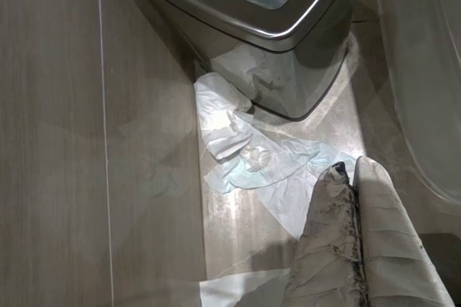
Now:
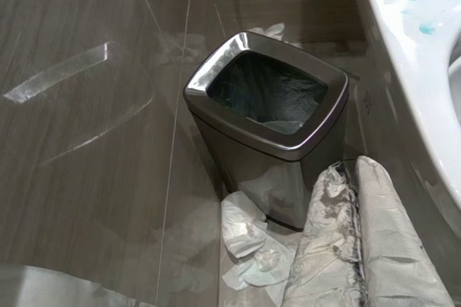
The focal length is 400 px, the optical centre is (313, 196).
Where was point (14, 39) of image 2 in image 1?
out of view
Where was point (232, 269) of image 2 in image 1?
[215, 169]
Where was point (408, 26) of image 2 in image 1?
out of view
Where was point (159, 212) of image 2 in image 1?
[96, 137]
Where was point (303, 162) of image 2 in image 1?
[296, 49]
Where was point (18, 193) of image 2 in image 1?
out of view
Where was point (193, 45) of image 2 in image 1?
out of view
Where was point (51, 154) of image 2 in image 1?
out of view
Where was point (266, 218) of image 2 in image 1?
[252, 105]
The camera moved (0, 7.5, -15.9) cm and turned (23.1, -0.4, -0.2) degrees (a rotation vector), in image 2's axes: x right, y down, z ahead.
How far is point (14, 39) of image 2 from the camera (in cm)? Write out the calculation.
Match in image 1: out of view, so can't triangulate
Depth ~ 30.2 cm
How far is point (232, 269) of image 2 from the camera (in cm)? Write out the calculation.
Match in image 1: (215, 169)
Lens distortion: small
With the camera's turn undone = (215, 169) rotated by (-23.1, 0.4, 0.2) degrees = (212, 335)
Shift in y = 335 - 269 = 66 px
Pixels from centre = 335 - 196 = 139 px
Depth = (focal length * move down - pixels from centre * move ahead) / shift = (400 * 7.5 - 139 * (-15.9)) / 66 = (3000 - (-2210.1)) / 66 = 5210.1 / 66 = 78.9 cm
